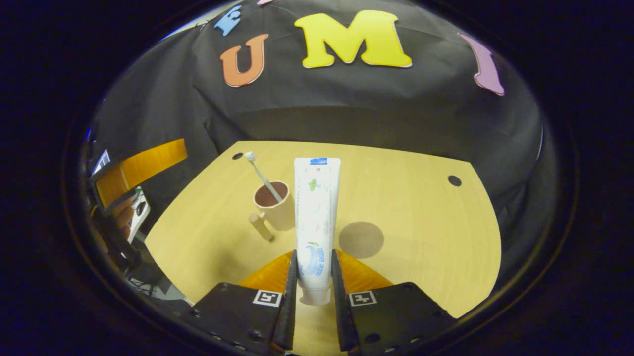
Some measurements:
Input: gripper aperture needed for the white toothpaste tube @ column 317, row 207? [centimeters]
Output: 2.9
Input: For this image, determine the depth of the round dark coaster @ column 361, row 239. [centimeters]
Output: 32.3
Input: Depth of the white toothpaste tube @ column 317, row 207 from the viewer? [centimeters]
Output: 11.3
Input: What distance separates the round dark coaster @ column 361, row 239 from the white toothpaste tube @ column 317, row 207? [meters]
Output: 0.252
